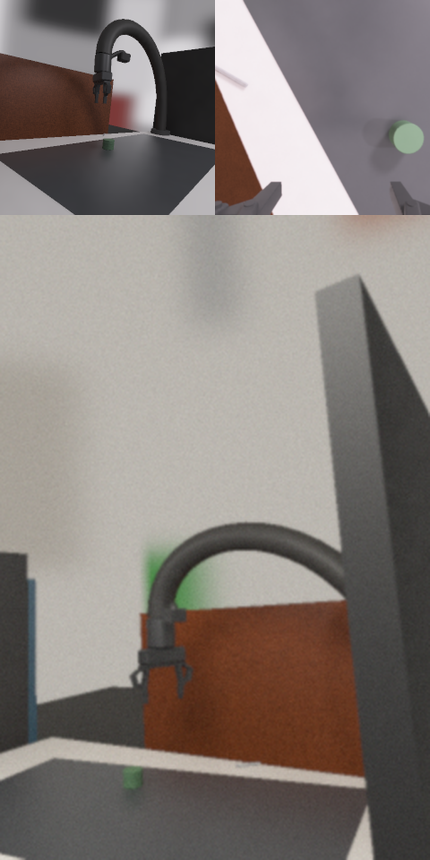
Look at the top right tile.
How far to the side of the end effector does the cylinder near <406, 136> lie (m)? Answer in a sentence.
For the fingers to line up with the cylinder near <406, 136>, the hand should shift 0.06 meters right.
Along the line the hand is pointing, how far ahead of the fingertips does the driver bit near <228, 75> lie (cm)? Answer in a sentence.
The axial distance from the jaws to the driver bit near <228, 75> is 12 centimeters.
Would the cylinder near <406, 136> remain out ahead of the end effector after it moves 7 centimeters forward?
yes
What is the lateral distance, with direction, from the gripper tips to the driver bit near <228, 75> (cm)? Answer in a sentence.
The left/right displacement of the driver bit near <228, 75> relative to the tool tip is 12 centimeters left.
